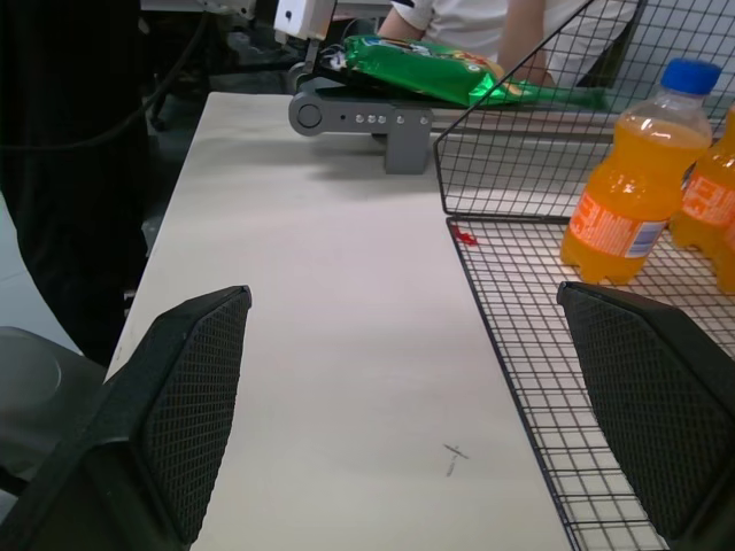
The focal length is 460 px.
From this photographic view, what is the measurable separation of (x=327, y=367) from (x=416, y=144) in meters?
0.275

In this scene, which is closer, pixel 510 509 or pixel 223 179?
pixel 510 509

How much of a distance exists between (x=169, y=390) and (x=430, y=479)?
0.630 feet

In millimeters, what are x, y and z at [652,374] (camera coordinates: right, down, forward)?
(46, 16, 71)

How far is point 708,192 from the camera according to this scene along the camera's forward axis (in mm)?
376

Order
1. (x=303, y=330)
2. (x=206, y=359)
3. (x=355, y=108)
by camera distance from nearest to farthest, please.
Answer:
(x=206, y=359) → (x=303, y=330) → (x=355, y=108)

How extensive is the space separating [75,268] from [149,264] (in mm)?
577

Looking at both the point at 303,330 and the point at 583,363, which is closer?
the point at 583,363

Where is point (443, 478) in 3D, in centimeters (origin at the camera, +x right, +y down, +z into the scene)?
(4.2, 10.3, 22.6)

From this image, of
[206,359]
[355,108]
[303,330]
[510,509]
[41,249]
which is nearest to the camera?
[206,359]

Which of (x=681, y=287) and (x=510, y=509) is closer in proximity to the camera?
(x=510, y=509)

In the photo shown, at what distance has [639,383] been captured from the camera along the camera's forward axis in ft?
0.244

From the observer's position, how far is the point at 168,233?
0.377 m

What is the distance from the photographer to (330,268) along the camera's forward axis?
0.350 metres

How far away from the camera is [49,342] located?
1.217 ft

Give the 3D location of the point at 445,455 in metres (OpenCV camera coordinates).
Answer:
(0.044, 0.095, 0.235)

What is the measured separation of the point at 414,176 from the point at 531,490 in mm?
330

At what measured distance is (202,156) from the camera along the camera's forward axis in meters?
0.488

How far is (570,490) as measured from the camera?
0.734ft

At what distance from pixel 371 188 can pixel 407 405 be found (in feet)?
0.825

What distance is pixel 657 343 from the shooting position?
2.76 inches

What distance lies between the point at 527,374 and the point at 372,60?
1.001 feet

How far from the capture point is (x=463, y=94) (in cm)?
44.2
